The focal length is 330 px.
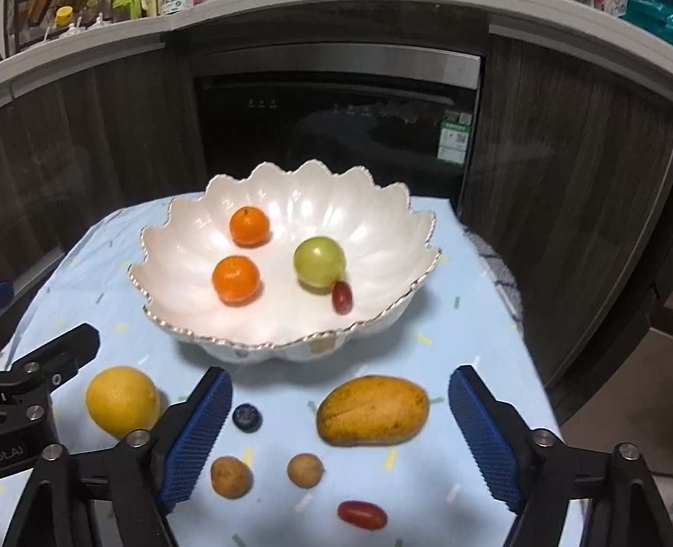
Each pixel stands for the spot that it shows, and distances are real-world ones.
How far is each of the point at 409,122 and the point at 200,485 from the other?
52.4cm

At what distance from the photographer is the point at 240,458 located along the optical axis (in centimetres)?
19.8

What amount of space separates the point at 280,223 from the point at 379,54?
304 mm

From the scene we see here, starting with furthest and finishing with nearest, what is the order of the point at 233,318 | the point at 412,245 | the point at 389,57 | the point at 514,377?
1. the point at 389,57
2. the point at 412,245
3. the point at 233,318
4. the point at 514,377

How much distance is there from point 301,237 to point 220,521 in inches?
12.09

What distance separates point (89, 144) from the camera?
19.09 inches

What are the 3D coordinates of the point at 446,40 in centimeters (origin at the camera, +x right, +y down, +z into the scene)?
(15.5, -33.1, 36.7)

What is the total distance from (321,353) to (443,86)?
0.415 metres

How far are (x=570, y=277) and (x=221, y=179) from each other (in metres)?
0.569

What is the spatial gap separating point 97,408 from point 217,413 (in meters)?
0.158

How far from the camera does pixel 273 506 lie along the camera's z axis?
172mm

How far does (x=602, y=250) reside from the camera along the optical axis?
41.7 centimetres

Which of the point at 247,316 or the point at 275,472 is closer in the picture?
the point at 275,472

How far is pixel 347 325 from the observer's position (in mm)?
284

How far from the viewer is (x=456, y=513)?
0.532ft

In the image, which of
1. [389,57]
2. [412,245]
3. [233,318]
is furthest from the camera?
[389,57]

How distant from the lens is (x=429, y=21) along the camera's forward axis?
1.181 feet

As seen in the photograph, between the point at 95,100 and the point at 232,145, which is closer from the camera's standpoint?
the point at 95,100

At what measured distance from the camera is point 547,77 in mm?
328

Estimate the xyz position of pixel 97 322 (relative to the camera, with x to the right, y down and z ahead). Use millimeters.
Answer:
(-255, 51, 286)

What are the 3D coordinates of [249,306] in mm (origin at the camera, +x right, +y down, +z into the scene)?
(-81, 31, 302)

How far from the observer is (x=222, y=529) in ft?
0.509

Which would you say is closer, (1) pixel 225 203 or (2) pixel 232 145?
(1) pixel 225 203
